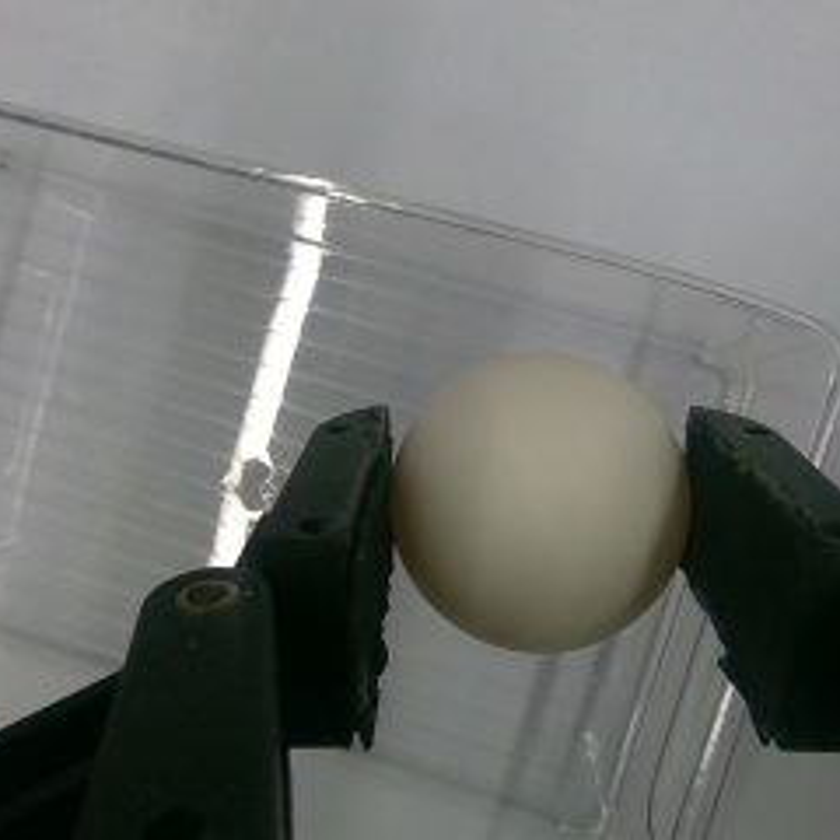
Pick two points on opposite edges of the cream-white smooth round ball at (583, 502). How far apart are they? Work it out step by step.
Real size ≈ 3.7 cm
Edge pixels: (393, 502), (687, 502)
Size in the image = 687 − 393 = 294 px
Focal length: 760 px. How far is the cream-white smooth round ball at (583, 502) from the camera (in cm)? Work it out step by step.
Depth = focal length × real size ÷ size in the image = 760 × 3.7 ÷ 294 = 9.6 cm
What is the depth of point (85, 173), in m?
0.242
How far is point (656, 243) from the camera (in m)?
0.225
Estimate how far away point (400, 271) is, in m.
0.232
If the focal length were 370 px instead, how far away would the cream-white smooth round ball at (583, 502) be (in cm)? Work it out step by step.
Depth = focal length × real size ÷ size in the image = 370 × 3.7 ÷ 294 = 4.7 cm
